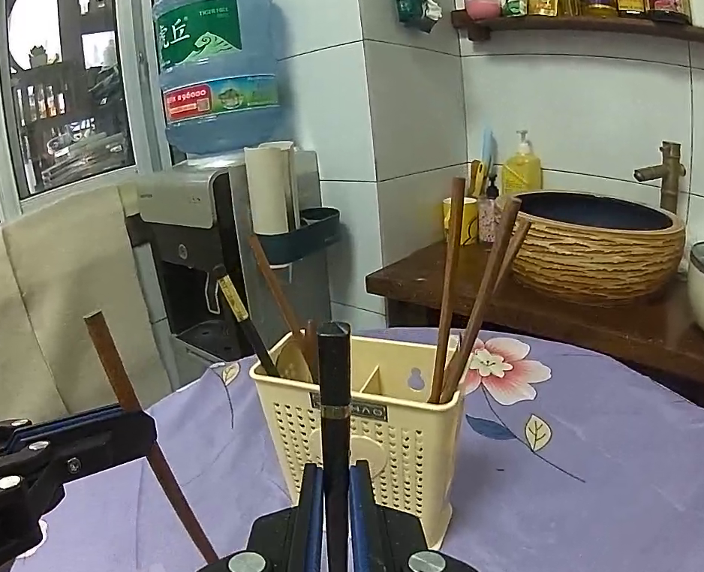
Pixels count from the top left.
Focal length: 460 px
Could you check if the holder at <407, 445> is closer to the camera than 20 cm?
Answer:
Nope.
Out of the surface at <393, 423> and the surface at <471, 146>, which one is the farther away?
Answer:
The surface at <471, 146>.
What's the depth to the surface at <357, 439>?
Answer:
28.8 cm.
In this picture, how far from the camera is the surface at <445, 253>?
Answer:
103.4 cm.
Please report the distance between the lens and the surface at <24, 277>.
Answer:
82.2 cm.
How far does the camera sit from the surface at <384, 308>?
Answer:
101.8 cm.
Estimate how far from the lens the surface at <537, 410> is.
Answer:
46.9 cm.
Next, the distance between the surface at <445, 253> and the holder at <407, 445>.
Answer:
79.9 cm.
